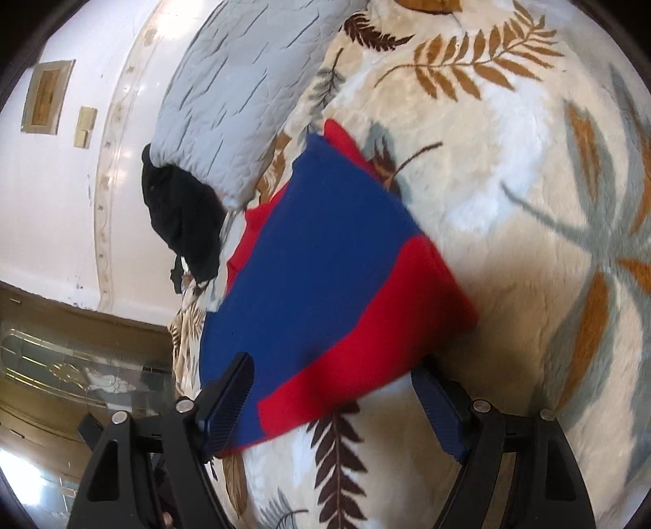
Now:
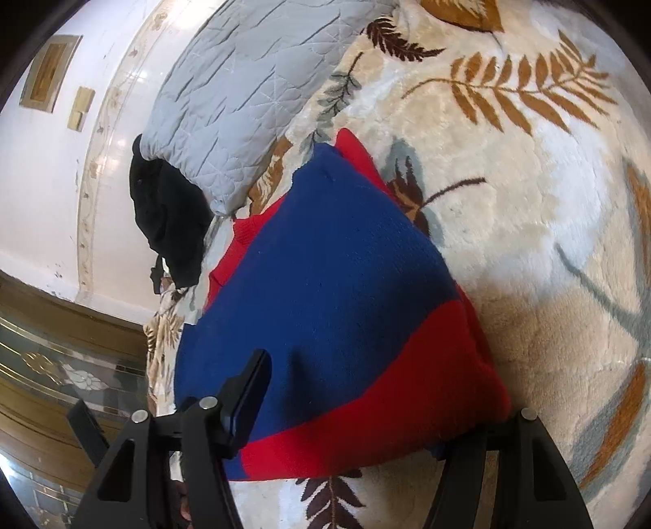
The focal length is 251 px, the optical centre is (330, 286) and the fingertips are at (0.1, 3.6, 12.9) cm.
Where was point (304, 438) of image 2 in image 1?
[309, 384]
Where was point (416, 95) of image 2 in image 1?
[385, 82]
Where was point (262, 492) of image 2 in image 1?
[278, 449]
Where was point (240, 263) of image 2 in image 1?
[253, 250]
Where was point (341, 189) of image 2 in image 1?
[328, 170]
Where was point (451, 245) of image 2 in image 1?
[417, 201]
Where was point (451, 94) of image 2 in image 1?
[415, 76]
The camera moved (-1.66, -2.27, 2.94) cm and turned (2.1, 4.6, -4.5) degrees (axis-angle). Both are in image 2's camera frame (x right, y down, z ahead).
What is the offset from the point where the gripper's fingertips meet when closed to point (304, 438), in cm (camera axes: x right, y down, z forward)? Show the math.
Match in image 1: (309, 384)
Lens distortion: too large to triangulate
Depth ≈ 12.3 cm
Right of the camera ≈ -1.4 cm
Down from the camera ≈ 8.7 cm
Offset = (right, down, depth) - fingertips = (-1.4, 8.7, 12.3) - (0.1, 3.6, 12.9) = (-1.5, 5.1, -0.6) cm
Between the fingers? no
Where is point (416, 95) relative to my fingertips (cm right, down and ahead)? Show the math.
Match in image 1: (385, 82)
Lens distortion: significant, but it mostly cancels in the depth
Without the rotation = (385, 82) rotated by (-2.1, -4.6, 4.5) degrees = (378, 104)
Disparity in x = 378 - 416 = -38 px
Pixels from centre = 378 - 330 = 48 px
Depth = (focal length * move right - pixels from centre * move ahead) / disparity = (251 * (-1.66) - 48 * 2.94) / (-38) = (-416.66 - 141.12) / (-38) = -557.78 / (-38) = 14.7 cm
Right of the camera ≈ 6.8 cm
Down from the camera ≈ -15.1 cm
Offset = (right, down, depth) - fingertips = (6.8, -15.1, 14.7) - (0.1, 3.6, 12.9) = (6.7, -18.7, 1.8) cm
Between the fingers? no
